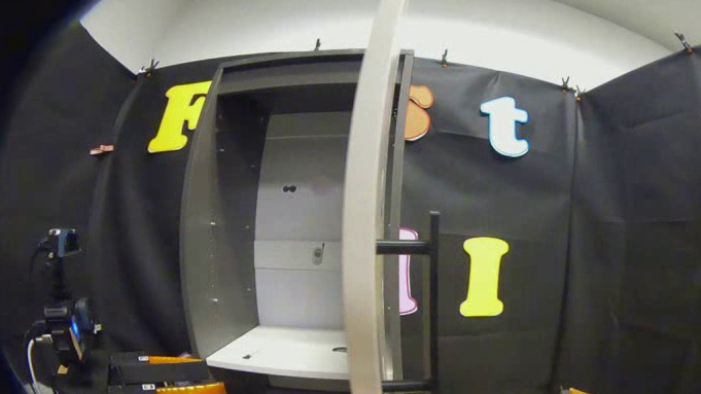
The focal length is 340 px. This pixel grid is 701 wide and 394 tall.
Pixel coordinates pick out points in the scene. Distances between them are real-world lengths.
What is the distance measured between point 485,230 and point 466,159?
27.1cm

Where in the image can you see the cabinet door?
(374, 210)

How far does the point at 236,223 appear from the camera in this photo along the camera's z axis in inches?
29.19

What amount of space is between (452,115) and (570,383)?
1.157 meters

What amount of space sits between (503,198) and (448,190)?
7.36 inches

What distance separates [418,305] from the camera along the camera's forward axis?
3.129 ft

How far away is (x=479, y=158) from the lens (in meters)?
1.010

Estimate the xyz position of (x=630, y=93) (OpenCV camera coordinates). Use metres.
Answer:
(0.843, -0.448, 0.744)

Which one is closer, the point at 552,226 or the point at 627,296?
the point at 627,296

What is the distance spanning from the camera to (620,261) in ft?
2.315

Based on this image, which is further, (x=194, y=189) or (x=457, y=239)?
(x=457, y=239)

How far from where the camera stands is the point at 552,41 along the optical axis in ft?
4.094

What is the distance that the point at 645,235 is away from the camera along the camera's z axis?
24.66 inches

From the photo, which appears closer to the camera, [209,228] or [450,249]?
[209,228]

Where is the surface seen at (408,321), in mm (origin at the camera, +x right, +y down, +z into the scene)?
(165, 443, 961)

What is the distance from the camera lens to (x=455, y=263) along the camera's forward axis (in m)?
0.963

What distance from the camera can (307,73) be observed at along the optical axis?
0.612 meters

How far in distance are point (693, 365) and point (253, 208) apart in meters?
1.203
